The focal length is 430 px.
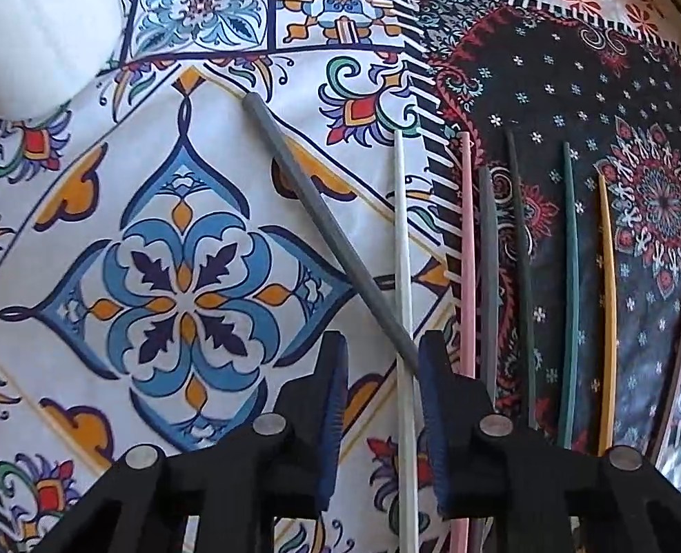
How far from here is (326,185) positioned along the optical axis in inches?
6.12

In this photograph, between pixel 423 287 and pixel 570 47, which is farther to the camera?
pixel 570 47

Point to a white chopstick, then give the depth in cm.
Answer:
(403, 291), 15.1 cm

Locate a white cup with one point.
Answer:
[12, 1]

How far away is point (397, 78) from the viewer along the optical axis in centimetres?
16.9

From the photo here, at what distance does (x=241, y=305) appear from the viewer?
143 mm

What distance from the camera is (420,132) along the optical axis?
0.543 feet

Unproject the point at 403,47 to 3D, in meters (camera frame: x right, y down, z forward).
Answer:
(0.027, -0.104, 0.172)

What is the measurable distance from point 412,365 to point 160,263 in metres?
0.096

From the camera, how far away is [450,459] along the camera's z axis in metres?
0.073

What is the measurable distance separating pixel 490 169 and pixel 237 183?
0.340 feet

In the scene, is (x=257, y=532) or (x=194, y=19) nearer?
(x=257, y=532)

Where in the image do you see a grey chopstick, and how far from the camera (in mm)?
(316, 215), 151 mm

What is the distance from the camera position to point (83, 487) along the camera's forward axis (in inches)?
4.76

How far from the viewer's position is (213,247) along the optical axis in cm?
14.5

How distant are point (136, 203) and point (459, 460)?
0.134 m

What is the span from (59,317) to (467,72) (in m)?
0.203

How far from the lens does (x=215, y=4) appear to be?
163 mm

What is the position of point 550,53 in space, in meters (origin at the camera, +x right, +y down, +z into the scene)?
(0.115, -0.123, 0.190)

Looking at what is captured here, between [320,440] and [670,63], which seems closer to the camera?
[320,440]
